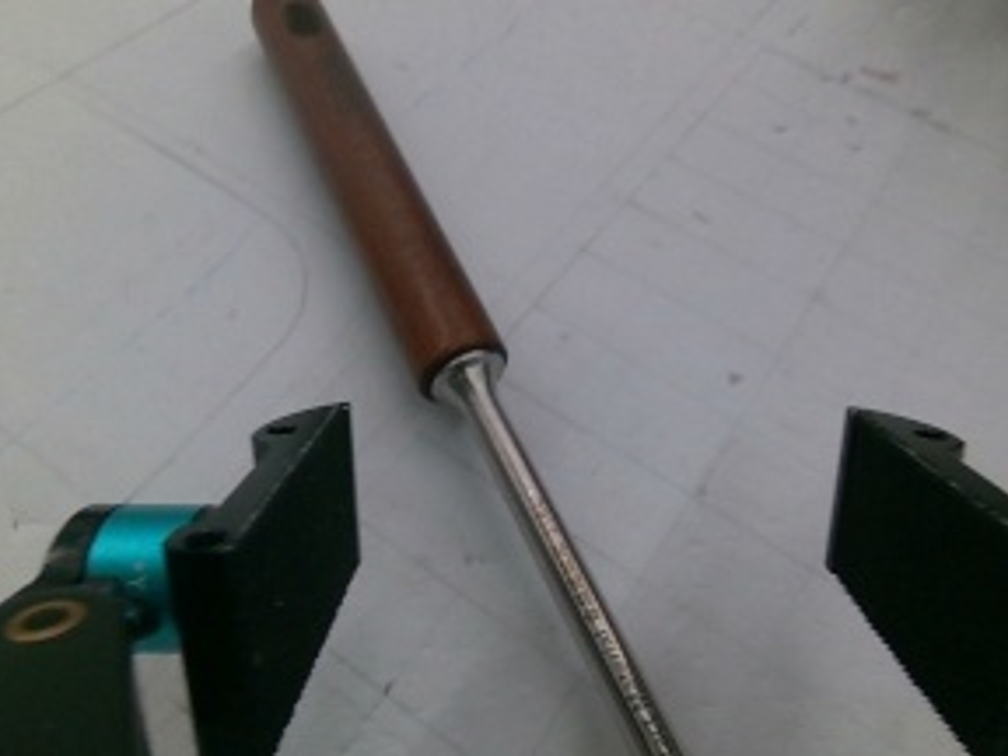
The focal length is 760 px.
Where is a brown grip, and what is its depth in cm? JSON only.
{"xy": [435, 313], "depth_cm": 13.3}
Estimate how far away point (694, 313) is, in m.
0.163
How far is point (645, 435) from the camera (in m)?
0.146
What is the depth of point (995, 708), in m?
0.071
